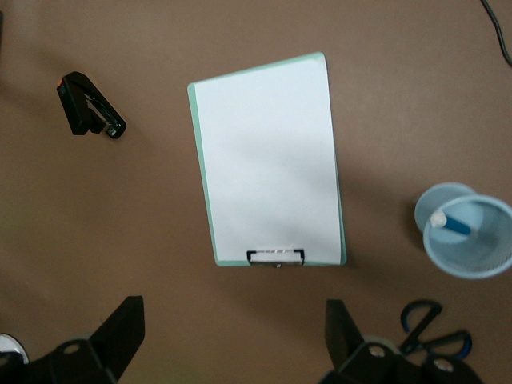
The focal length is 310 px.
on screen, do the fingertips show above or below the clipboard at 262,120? below
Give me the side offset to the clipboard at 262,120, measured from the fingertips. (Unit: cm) 2.0 right
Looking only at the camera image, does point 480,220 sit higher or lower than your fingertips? higher
